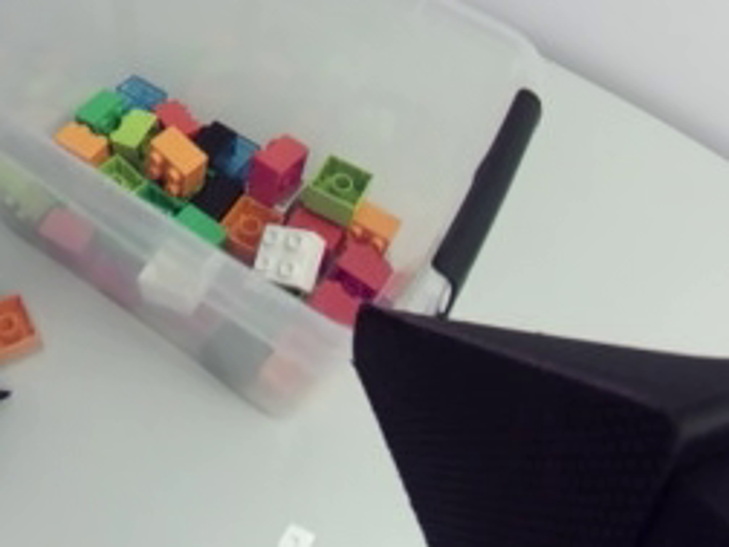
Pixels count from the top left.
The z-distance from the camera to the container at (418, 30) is 31.5 centimetres.
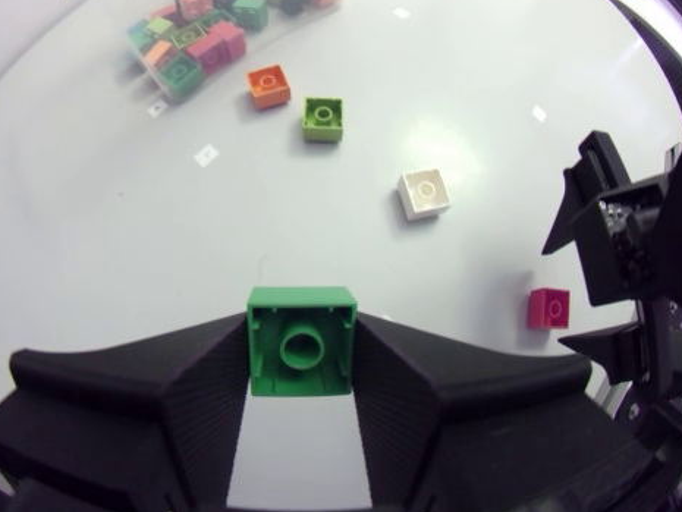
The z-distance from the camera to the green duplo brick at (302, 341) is 10.3 centimetres.
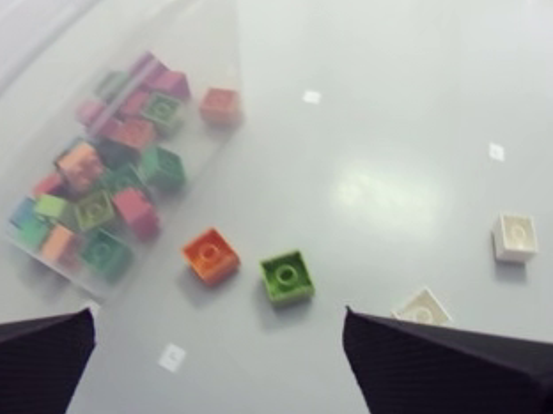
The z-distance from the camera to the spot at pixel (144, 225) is 29.6 centimetres.
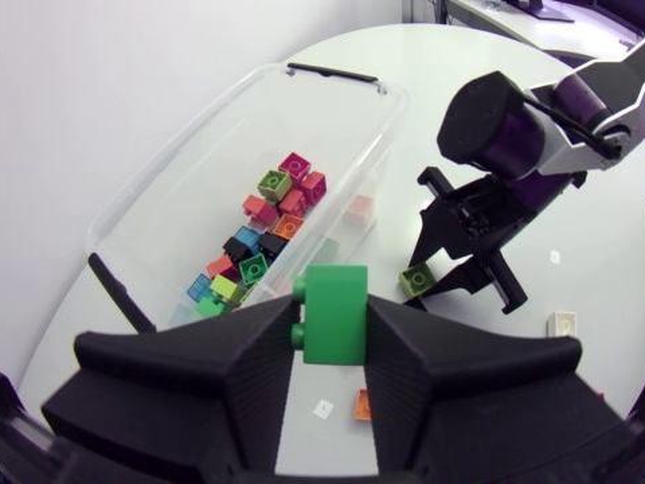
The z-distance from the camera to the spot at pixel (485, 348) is 4.7 centimetres.
